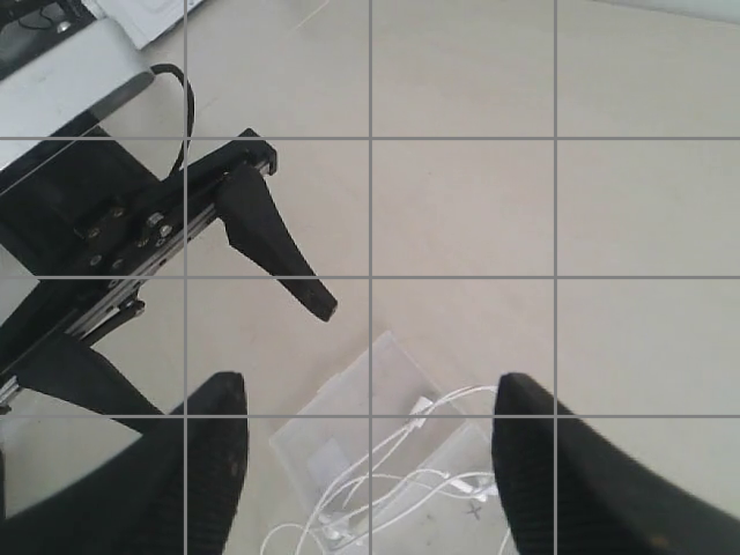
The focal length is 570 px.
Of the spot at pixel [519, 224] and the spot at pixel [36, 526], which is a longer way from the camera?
I think the spot at pixel [519, 224].
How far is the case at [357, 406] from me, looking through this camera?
It's roughly 392 millimetres from the lens.
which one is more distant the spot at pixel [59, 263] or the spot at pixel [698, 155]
The spot at pixel [698, 155] is deeper.
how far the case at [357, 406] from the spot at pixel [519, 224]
Somewhere around 176 millimetres.
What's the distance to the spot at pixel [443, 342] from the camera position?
Depth: 390 millimetres.
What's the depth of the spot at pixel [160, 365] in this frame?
About 521 millimetres.
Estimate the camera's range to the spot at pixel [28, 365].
Depth: 212 millimetres.
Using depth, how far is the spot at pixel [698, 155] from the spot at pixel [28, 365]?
Somewhere around 404 millimetres.
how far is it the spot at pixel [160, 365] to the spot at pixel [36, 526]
My estimate is 486 millimetres.
